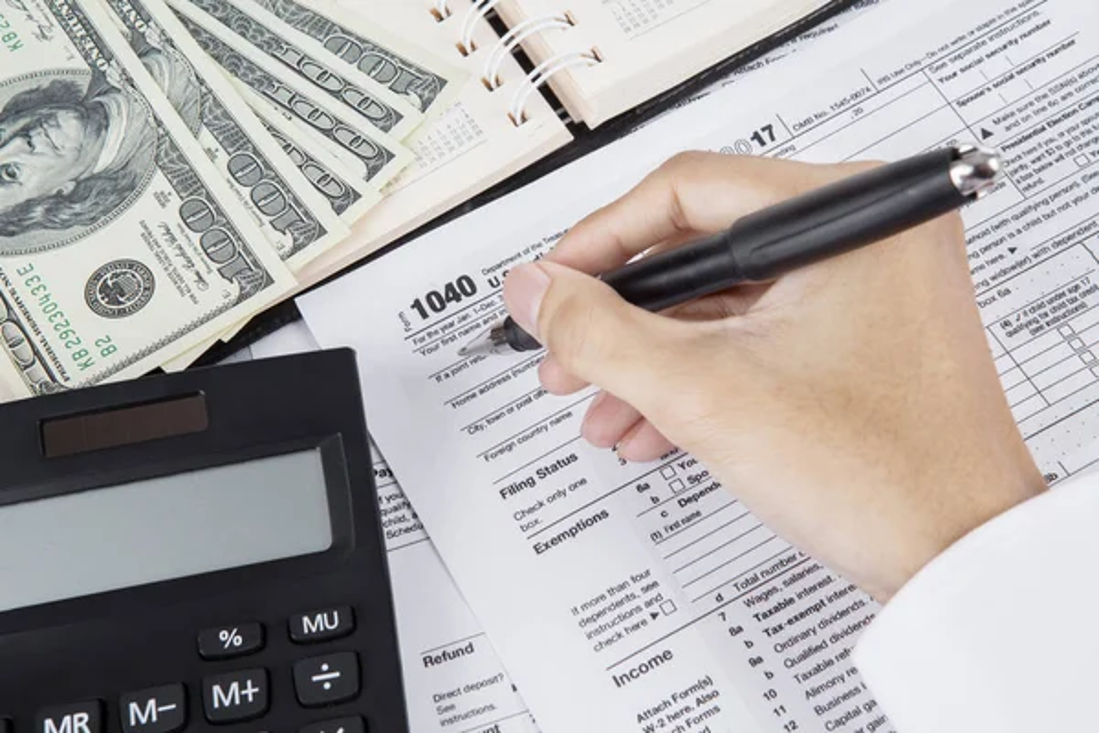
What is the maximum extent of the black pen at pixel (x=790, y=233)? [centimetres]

13.7

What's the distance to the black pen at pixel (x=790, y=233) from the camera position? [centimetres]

44.3

